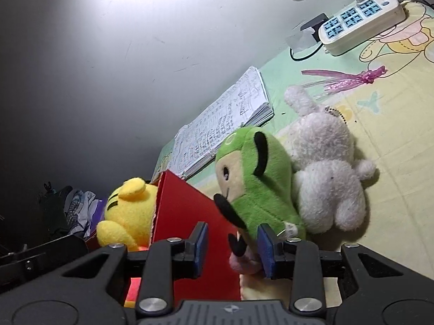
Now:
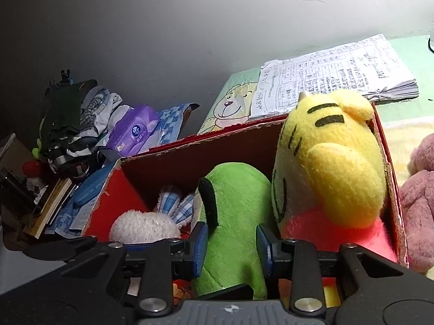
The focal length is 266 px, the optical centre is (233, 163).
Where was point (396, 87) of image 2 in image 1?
[251, 117]
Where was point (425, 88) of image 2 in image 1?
[280, 103]
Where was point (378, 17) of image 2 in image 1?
[243, 53]
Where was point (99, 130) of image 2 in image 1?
[83, 225]
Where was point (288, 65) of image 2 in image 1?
[191, 127]
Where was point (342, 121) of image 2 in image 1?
[115, 203]
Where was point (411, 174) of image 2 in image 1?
hidden
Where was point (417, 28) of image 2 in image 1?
[282, 43]
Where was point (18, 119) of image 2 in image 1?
[26, 230]
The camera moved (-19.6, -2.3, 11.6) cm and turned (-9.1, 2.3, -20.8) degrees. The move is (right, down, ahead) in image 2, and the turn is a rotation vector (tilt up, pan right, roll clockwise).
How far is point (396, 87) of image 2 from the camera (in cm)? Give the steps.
Match in image 1: (251, 117)
Lens distortion: too large to triangulate
Depth ~ 34.2 cm
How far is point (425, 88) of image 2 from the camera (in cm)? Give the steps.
Match in image 1: (280, 103)
Lens distortion: too large to triangulate
Depth ~ 33.5 cm
